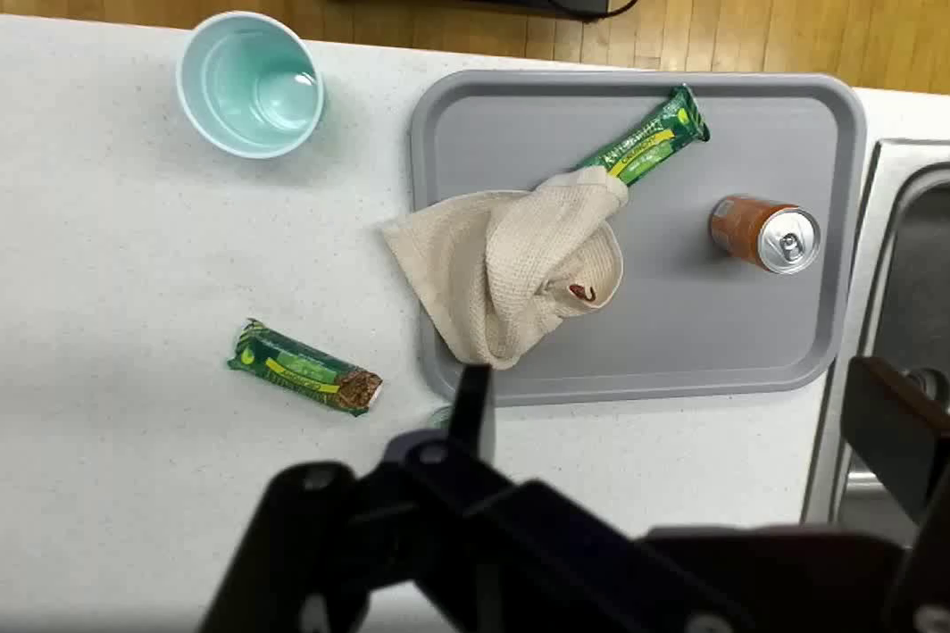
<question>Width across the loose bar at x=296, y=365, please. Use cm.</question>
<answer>4.2 cm.</answer>
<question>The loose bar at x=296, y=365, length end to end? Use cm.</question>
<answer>13.0 cm.</answer>
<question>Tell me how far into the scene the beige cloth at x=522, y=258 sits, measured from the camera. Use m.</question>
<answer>0.521 m.</answer>
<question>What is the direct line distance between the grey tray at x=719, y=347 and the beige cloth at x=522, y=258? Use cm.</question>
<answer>24.7 cm.</answer>
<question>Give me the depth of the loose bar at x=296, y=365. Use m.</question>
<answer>0.582 m.</answer>
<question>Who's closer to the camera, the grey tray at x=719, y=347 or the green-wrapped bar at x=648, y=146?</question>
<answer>The green-wrapped bar.</answer>
